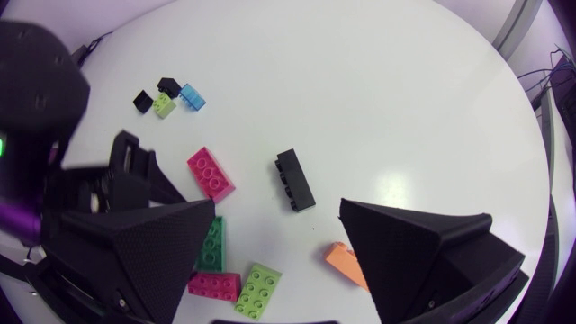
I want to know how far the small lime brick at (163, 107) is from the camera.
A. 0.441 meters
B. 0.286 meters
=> B
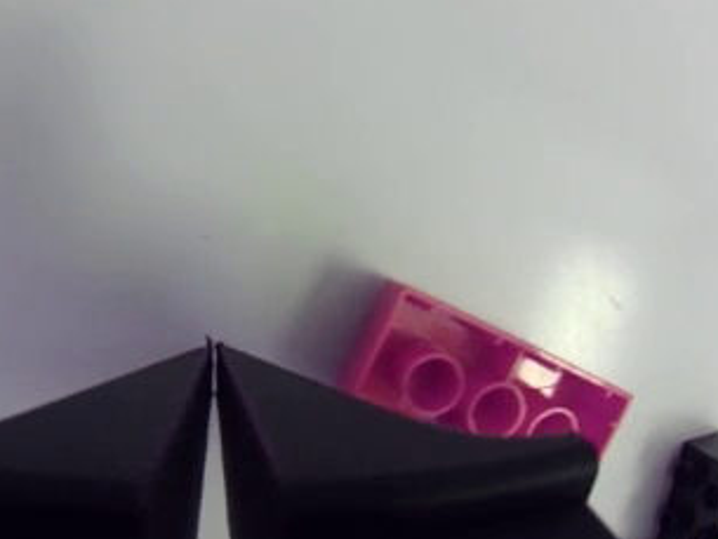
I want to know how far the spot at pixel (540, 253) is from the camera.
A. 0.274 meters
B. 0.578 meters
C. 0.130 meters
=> C
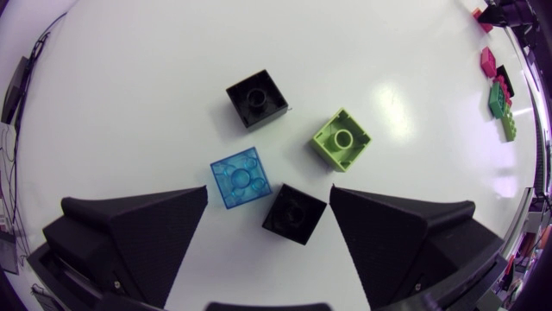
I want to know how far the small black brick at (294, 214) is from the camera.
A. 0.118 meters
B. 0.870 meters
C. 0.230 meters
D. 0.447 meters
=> A
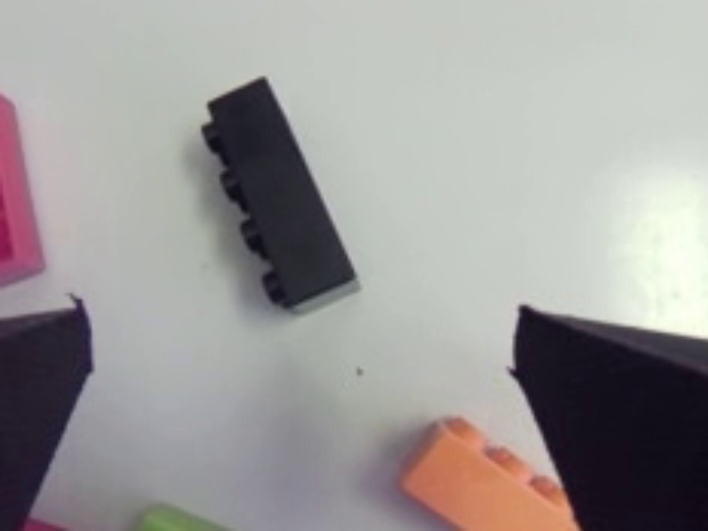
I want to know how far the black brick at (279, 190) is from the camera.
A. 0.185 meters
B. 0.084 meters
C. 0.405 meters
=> A
